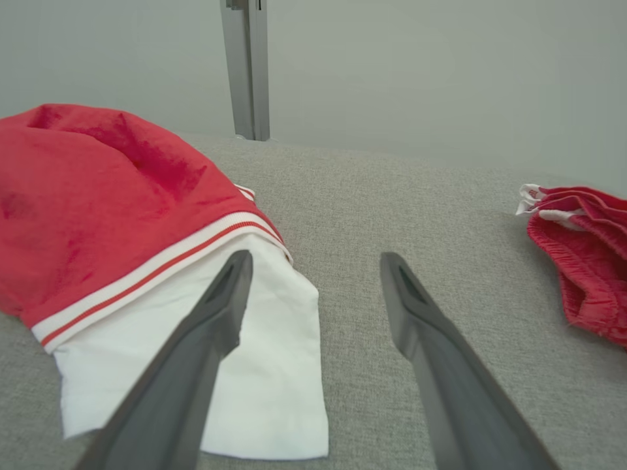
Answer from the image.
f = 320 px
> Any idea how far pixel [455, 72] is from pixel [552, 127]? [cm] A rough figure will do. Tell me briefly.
Straight-line distance, pixel [455, 72] to pixel [552, 127]: 22 centimeters.
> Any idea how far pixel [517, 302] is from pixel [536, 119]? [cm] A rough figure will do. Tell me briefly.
Straight-line distance, pixel [517, 302] to pixel [536, 119]: 55 centimeters.
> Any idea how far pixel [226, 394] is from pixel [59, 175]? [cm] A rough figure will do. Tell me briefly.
Straight-line distance, pixel [226, 394] to pixel [59, 175]: 17 centimeters.
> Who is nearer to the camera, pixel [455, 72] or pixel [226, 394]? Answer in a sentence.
In this photo, of pixel [455, 72] and pixel [226, 394], the one closer to the camera is pixel [226, 394].
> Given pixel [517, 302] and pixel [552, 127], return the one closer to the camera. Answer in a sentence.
For pixel [517, 302] versus pixel [552, 127], closer to the camera is pixel [517, 302].
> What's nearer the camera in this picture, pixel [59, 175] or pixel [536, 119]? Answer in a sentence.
Measured from the camera, the closer of pixel [59, 175] and pixel [536, 119] is pixel [59, 175].
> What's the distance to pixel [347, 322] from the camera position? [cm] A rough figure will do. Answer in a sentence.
From where the picture was taken, pixel [347, 322] is about 18 centimeters away.
